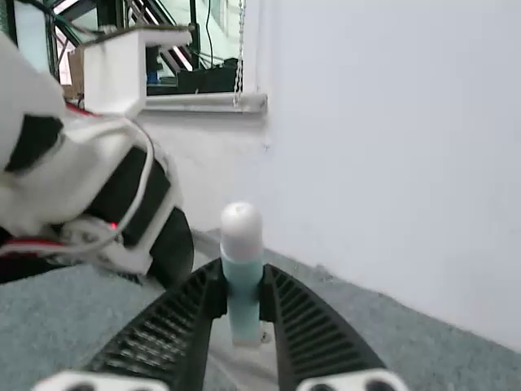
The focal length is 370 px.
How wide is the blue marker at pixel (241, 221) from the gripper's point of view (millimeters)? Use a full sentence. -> For the blue marker at pixel (241, 221), the width is 12 mm.
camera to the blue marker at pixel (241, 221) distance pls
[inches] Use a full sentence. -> From the viewpoint of this photo, the blue marker at pixel (241, 221) is 4 in away.
